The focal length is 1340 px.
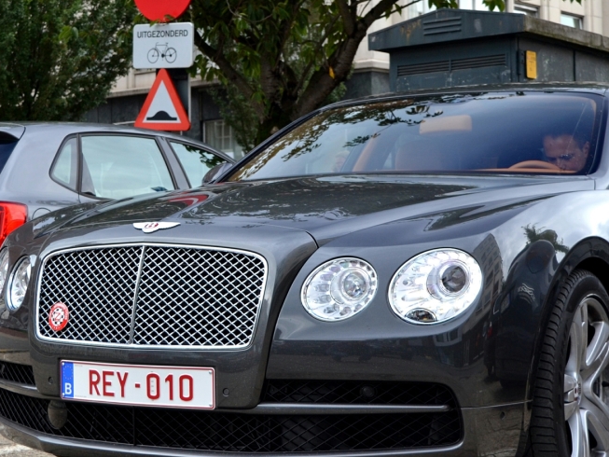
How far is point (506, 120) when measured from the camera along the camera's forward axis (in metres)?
5.26

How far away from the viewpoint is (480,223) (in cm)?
402

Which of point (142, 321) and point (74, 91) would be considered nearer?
point (142, 321)

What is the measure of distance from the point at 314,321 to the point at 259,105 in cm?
969

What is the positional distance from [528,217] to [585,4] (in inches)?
1430

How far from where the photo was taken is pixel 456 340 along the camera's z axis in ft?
12.4

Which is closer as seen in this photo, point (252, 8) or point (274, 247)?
point (274, 247)

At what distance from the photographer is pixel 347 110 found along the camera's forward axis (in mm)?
5857

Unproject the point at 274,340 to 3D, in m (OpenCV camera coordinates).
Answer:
(-0.09, 0.33, 3.88)

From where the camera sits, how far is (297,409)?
388 centimetres

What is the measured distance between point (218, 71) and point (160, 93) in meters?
5.16

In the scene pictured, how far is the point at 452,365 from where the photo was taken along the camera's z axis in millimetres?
3787

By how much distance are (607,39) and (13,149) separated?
8.16 m

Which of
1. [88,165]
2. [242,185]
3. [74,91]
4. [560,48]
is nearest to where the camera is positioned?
[242,185]

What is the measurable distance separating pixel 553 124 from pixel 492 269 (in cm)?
145

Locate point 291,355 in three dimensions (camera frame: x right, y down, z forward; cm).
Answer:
(-4, 37, 385)

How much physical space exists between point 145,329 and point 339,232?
65 centimetres

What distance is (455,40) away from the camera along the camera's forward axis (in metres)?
12.4

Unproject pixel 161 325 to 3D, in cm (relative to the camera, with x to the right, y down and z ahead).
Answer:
(-43, 29, 401)

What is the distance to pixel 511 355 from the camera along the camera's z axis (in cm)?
390

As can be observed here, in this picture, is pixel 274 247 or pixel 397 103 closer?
pixel 274 247

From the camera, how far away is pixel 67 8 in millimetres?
25514

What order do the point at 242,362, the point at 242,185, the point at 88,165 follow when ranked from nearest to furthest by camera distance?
the point at 242,362
the point at 242,185
the point at 88,165
